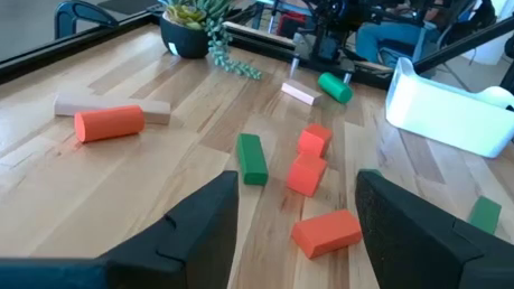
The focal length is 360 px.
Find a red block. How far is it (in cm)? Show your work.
Pixel: (321, 234)
Edges: (321, 216), (333, 250)
Apparent size = √((333 - 321)² + (250 - 216)²) = 36 px
Actual size ≈ 3.0 cm
Depth = focal length × actual size / apparent size = 360 × 3.0 / 36 = 30.0 cm
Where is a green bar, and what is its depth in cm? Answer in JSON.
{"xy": [250, 151], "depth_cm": 39.3}
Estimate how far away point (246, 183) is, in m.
0.36
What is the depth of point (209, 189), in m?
0.09
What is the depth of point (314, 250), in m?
0.30
